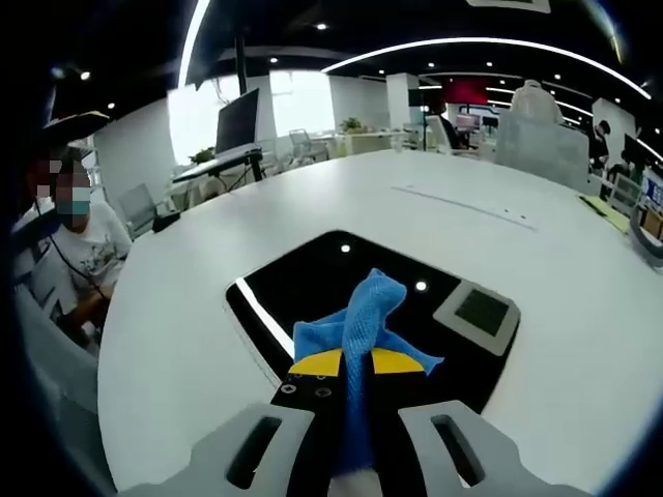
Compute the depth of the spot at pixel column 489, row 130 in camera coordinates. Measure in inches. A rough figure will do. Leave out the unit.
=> 195
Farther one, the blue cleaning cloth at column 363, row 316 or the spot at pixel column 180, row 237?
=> spot at pixel column 180, row 237
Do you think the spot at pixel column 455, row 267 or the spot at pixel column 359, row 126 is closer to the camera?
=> spot at pixel column 455, row 267
